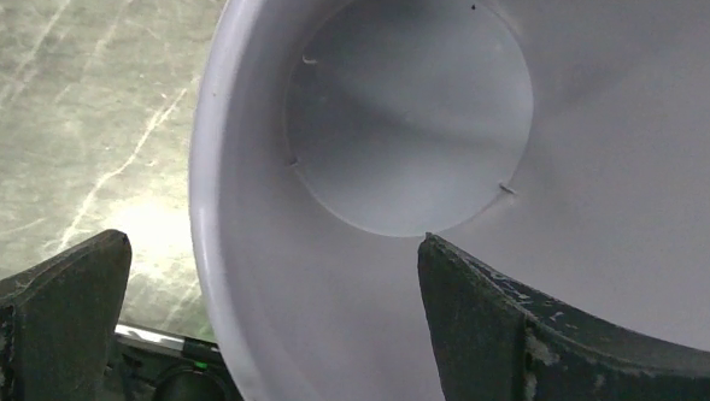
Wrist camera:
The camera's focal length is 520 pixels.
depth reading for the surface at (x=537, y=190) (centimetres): 41
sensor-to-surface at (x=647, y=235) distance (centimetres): 30
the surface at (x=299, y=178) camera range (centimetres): 41
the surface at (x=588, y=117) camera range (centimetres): 36
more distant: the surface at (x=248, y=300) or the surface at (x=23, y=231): surface at (x=23, y=231)
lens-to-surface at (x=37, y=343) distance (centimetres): 9
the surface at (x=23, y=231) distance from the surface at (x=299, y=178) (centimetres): 23
